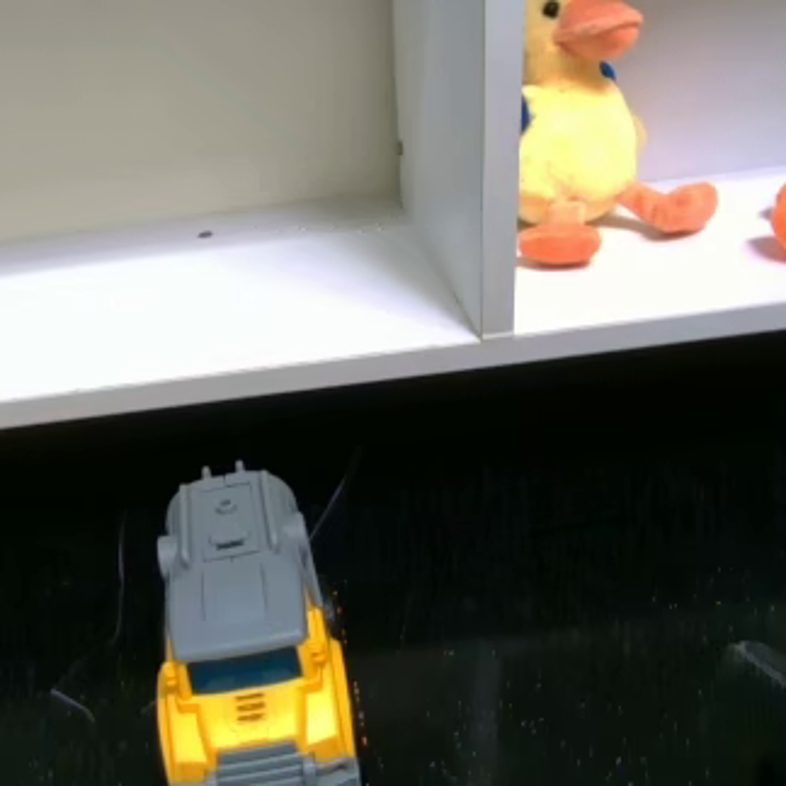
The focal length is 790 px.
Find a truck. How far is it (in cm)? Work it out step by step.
Position in the image: (255, 736)
Edges: (167, 653), (330, 630)
Apparent size = √((330 - 167)² + (653 - 630)²) = 165 px
Real size ≈ 4.8 cm
Distance = focal length · real size / apparent size = 790 · 4.8 / 165 = 23.0 cm
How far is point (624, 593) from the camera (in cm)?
30.9
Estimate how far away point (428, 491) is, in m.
0.377
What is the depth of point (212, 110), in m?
0.437
